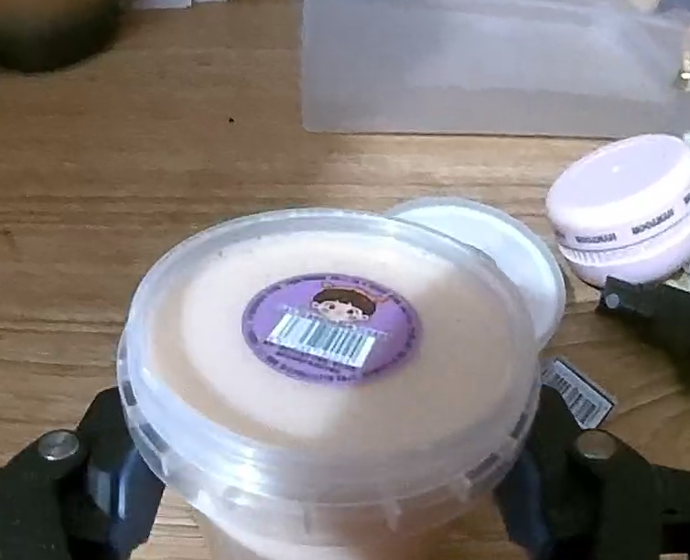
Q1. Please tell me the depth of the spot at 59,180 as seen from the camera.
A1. 20.9 cm

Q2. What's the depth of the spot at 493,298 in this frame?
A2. 9.4 cm

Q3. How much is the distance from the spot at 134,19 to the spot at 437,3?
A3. 20.9 cm

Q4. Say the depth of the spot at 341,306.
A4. 9.0 cm

